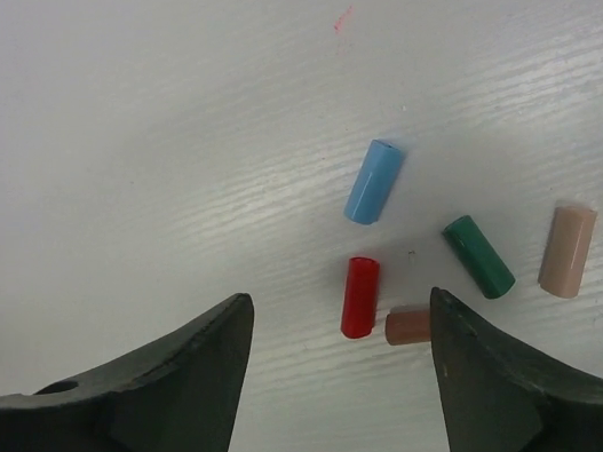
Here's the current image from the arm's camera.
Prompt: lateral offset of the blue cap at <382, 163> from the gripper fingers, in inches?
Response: right 0.6

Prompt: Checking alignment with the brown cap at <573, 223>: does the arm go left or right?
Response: right

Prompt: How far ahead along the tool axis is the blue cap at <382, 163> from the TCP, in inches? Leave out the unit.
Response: 1.8

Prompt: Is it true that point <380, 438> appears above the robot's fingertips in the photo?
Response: no

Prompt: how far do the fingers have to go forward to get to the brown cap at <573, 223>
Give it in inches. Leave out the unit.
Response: 0.8

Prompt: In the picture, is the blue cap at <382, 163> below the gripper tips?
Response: no

